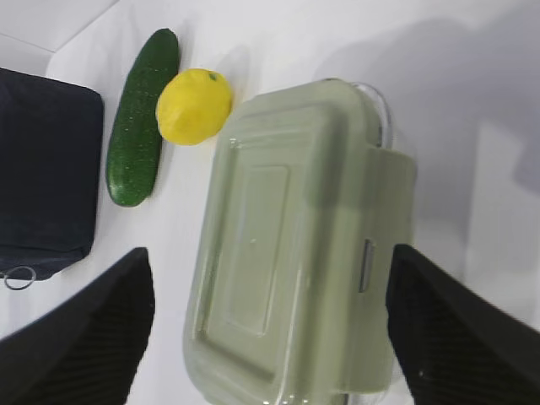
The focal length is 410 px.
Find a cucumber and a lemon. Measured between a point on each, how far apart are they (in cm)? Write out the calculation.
Cucumber: pixel (142, 130), depth ≈ 37.0 cm
Lemon: pixel (195, 105), depth ≈ 28.8 cm
Gap in the image plane ≈ 6.3 cm
Depth gap = 37.0 - 28.8 = 8.2 cm
Straight-line distance = sqrt(gap in the image plane^2 + depth gap^2) = sqrt(6.3^2 + 8.2^2) = 10.3 cm
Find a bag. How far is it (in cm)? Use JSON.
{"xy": [42, 177], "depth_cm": 44.8}
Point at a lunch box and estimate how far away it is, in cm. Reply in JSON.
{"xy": [295, 212], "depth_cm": 15.6}
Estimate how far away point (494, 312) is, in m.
0.08
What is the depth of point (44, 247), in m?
0.45
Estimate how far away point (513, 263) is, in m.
0.15
